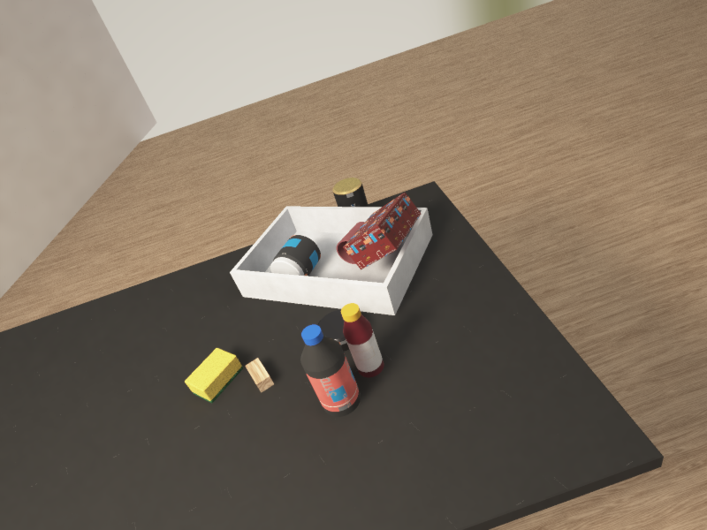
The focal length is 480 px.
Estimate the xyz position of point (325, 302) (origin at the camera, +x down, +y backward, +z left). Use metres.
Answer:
(0.078, -0.998, 0.058)

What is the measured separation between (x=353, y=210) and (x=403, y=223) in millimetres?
194

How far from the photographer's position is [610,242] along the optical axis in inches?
82.50

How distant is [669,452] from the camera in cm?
137.5

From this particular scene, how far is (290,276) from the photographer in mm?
997

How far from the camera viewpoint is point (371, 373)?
2.714 ft

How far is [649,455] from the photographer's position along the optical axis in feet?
2.032

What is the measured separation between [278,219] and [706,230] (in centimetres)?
184.6

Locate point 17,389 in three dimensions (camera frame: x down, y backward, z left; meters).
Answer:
(0.276, -1.060, 0.742)

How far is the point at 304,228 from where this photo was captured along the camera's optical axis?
124.9 cm

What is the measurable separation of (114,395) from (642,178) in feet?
8.133

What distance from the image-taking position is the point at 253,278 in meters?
1.046

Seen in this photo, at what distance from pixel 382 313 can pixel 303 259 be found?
0.221 m

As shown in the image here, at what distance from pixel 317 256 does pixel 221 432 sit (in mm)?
429

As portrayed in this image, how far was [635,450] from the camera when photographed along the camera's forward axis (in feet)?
2.062

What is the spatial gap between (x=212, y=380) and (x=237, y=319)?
201 millimetres

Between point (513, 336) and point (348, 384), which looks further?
point (513, 336)

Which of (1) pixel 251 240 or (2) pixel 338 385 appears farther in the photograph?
(1) pixel 251 240

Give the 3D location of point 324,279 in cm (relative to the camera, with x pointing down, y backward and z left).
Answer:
(2.9, -95.7, 5.7)

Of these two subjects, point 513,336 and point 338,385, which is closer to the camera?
point 338,385

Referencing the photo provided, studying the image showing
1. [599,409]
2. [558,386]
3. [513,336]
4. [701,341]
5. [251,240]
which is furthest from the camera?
[251,240]

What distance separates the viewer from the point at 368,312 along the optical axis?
0.962m

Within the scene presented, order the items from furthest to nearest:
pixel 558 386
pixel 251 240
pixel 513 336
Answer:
pixel 251 240 > pixel 513 336 > pixel 558 386
